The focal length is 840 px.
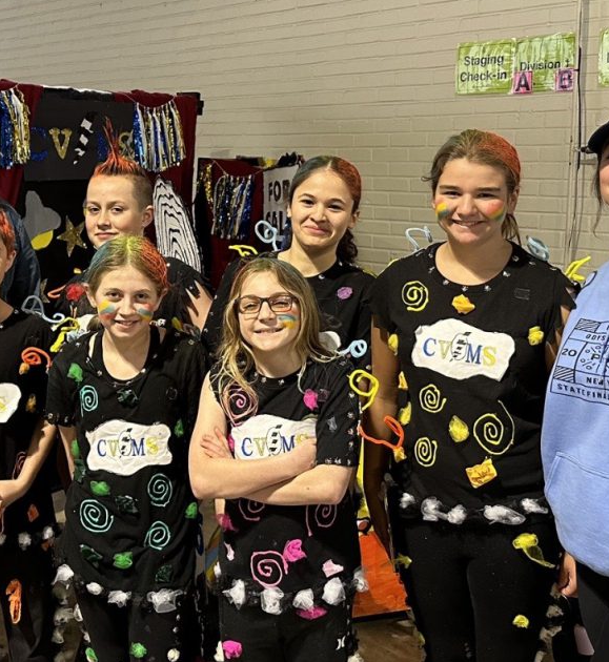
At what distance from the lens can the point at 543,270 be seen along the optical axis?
1639 millimetres

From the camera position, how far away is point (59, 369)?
1.78 m

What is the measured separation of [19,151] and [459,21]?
6.92 feet

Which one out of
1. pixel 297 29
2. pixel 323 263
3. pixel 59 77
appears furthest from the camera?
pixel 59 77

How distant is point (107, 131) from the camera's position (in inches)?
153

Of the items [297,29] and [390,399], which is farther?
[297,29]

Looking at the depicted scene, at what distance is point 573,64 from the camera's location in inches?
138

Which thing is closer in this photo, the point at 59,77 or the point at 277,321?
the point at 277,321

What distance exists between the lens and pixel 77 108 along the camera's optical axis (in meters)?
3.79

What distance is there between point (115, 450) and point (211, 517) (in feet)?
6.48

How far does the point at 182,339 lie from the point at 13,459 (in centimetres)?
49

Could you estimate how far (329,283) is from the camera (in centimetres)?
199

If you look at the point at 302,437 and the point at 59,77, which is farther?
the point at 59,77

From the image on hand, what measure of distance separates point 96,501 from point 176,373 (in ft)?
1.00

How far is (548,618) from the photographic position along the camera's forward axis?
167cm

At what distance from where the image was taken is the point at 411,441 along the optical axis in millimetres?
1691

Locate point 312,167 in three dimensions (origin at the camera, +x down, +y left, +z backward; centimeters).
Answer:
(-39, -2, -199)

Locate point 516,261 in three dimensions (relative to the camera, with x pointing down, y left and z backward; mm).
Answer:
(-139, -419, -1658)

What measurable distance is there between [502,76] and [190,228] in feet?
5.51

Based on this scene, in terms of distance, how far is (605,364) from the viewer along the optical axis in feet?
4.34

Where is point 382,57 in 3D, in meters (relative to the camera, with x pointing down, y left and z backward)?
(-1.40, -0.40, -4.19)

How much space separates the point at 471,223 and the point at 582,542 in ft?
1.96

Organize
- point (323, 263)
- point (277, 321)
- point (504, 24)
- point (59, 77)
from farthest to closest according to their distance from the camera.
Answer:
1. point (59, 77)
2. point (504, 24)
3. point (323, 263)
4. point (277, 321)
